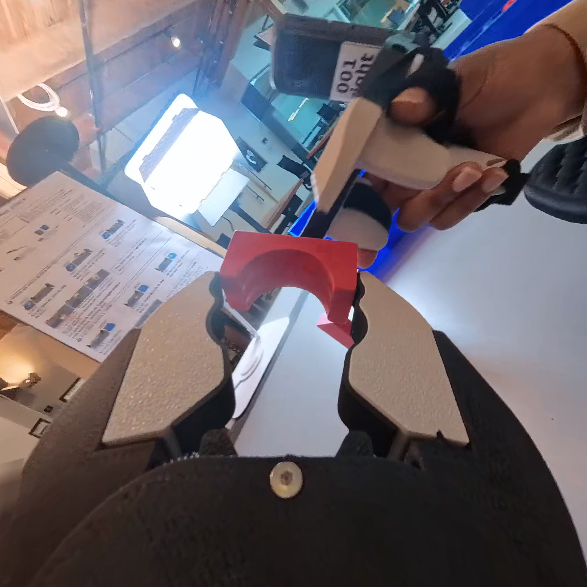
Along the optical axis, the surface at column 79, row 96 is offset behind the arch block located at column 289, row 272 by 3187 millimetres.
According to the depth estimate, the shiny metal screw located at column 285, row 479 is 53 millimetres from the camera.
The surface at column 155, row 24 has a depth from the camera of 3672 millimetres.
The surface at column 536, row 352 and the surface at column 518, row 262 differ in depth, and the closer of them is the surface at column 536, row 352.
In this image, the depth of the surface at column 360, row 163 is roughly 127 millimetres.
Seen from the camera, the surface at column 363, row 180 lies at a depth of 202 millimetres.
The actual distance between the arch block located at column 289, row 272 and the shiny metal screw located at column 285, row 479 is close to 99 millimetres.
